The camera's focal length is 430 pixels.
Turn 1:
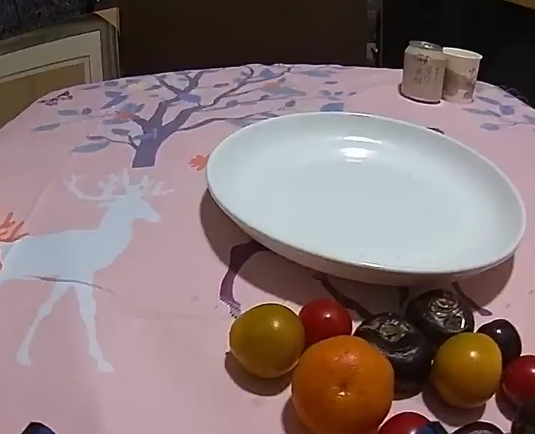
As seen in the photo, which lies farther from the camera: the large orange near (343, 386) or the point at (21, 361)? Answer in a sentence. The point at (21, 361) is deeper.
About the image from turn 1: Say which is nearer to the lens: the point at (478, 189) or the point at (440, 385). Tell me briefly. the point at (440, 385)
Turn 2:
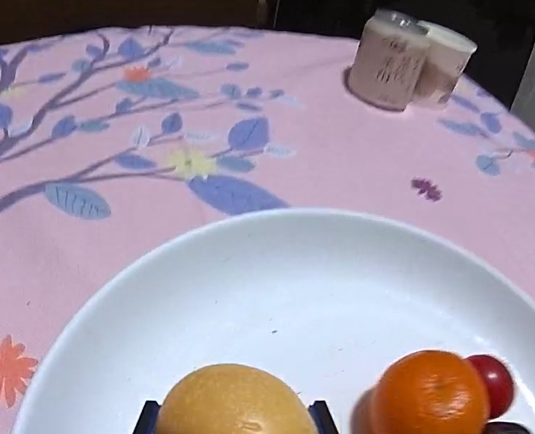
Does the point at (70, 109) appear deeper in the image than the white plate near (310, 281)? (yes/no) yes
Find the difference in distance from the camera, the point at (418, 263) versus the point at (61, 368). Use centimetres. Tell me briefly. Just about 8.8 centimeters.
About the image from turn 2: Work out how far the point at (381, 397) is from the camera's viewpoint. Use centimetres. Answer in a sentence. That's 14.2 centimeters.
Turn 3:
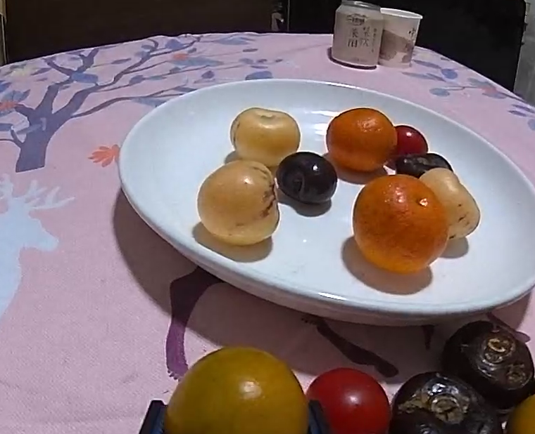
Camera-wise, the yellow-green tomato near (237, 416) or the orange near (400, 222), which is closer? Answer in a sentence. The yellow-green tomato is closer to the camera.
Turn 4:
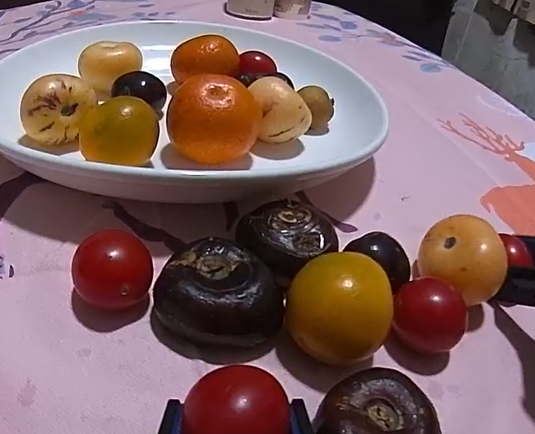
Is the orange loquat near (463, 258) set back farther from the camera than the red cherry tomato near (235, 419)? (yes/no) yes
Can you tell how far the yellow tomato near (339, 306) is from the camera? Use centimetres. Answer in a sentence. I'd estimate 13.0 centimeters.
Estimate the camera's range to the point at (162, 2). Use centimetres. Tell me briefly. 57.8 centimeters, roughly.
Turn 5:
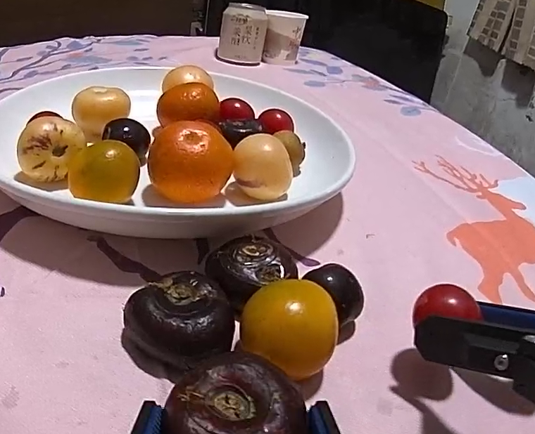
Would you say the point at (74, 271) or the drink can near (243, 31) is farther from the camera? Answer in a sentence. It would be the drink can near (243, 31).
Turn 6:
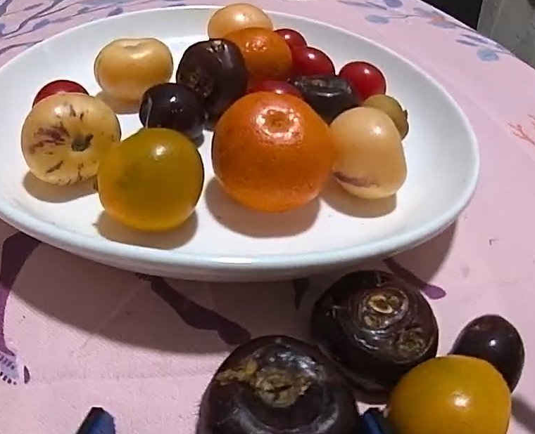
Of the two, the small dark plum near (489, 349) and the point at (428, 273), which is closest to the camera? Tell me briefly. The small dark plum near (489, 349), it seems.
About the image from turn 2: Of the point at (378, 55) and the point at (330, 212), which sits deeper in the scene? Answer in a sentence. The point at (378, 55) is further.
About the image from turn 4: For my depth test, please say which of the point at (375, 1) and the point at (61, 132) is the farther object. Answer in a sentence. The point at (375, 1) is the farther one.
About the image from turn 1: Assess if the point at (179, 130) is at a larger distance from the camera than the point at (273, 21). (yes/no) no
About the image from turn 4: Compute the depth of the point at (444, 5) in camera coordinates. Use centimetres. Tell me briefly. Approximately 157.1 centimeters.
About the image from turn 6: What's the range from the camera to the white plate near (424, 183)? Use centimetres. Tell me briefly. Roughly 19.8 centimeters.
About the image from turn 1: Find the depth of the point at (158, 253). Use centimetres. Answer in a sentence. It's roughly 30.0 centimeters from the lens.
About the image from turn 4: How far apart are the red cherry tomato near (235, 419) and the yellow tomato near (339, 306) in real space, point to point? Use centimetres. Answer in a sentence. It's about 5.0 centimeters.
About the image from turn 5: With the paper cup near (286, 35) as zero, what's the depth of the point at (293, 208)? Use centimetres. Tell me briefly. Estimated -41.6 centimeters.
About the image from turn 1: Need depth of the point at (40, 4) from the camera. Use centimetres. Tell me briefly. Around 132.8 centimeters.
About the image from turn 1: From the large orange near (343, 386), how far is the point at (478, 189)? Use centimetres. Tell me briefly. Approximately 27.2 centimeters.
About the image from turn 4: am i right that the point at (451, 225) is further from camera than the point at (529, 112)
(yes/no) no
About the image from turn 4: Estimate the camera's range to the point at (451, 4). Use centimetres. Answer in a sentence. The point at (451, 4) sits about 158.1 centimeters away.
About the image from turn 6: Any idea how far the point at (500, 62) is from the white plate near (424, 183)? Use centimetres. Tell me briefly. About 34.1 centimeters apart.
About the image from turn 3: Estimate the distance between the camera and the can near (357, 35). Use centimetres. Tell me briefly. Depth: 54.0 centimeters.
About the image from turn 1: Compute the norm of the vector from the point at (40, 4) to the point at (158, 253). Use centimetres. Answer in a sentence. They're about 153.2 centimeters apart.
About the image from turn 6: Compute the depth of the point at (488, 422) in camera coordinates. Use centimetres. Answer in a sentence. That's 9.2 centimeters.
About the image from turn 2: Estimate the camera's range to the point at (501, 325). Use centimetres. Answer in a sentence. Its depth is about 19.7 centimeters.
